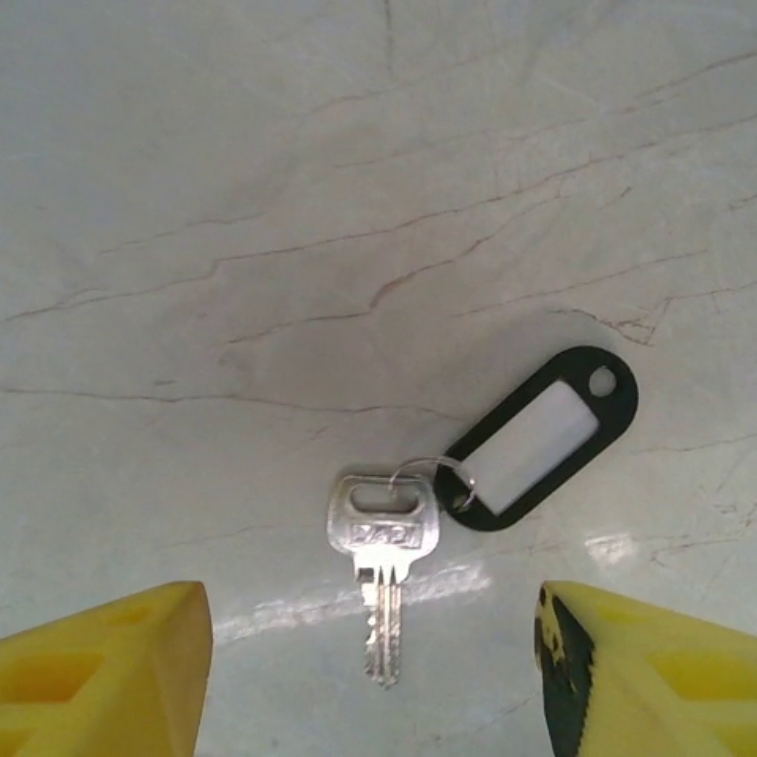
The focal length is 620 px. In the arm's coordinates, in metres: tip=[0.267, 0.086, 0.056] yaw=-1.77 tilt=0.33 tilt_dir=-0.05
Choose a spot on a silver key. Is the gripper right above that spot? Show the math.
Silver key: pixel (382, 544)
Spot straight below the gripper: (381, 511)
Offset right in the picture ≈ 0.000 m
Offset up in the picture ≈ -0.007 m
Picture right, in the arm's axes = (cos(yaw), sin(yaw)) = (cos(-1.77), sin(-1.77)) = (-0.198, -0.980)
Picture up, in the arm's axes = (-sin(yaw), cos(yaw)) = (0.980, -0.198)
Move = offset right * picture right + offset up * picture up = 0.000 * (-0.198, -0.980) + (-0.007) * (0.980, -0.198) = (-0.007, 0.001) m
New position = tip + move = (0.267, 0.086) + (-0.007, 0.001) = (0.260, 0.087) m
Length of the move = sqrt((-0.007)^2 + 0.001^2) = 0.007 m
Lined up (within 0.02 m)? 0.007 < 0.02, so yes
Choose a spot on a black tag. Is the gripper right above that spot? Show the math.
Black tag: pixel (546, 439)
Spot straight below the gripper: (381, 511)
Offset right in the picture ≈ 0.036 m
Offset up in the picture ≈ 0.017 m
Picture right, in the arm's axes = (cos(yaw), sin(yaw)) = (cos(-1.77), sin(-1.77)) = (-0.198, -0.980)
Picture up, in the arm's axes = (-sin(yaw), cos(yaw)) = (0.980, -0.198)
Move = offset right * picture right + offset up * picture up = 0.036 * (-0.198, -0.980) + 0.017 * (0.980, -0.198) = (0.010, -0.039) m
New position = tip + move = (0.267, 0.086) + (0.010, -0.039) = (0.277, 0.047) m
Length of the move = sqrt(0.010^2 + (-0.039)^2) = 0.040 m
Lined up (within 0.02 m)? 0.040 >= 0.02, so no
